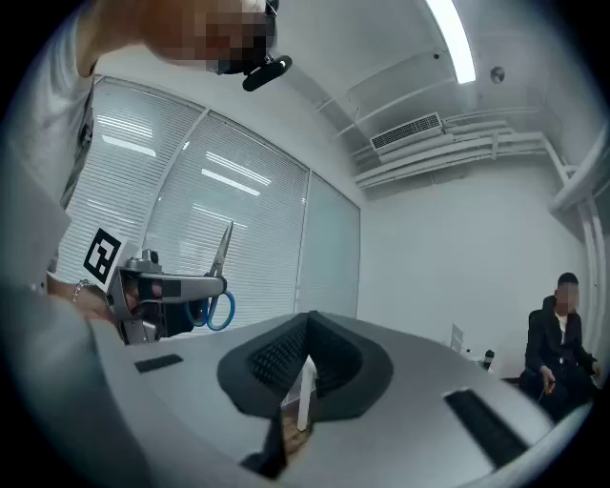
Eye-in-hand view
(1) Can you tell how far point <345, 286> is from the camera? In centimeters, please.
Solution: 168.7 centimeters
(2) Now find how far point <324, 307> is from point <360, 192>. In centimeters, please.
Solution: 183.9 centimeters
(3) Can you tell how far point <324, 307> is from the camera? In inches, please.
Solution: 54.8 inches
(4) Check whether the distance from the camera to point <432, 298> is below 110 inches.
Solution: yes
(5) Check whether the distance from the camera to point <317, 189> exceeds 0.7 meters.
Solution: yes
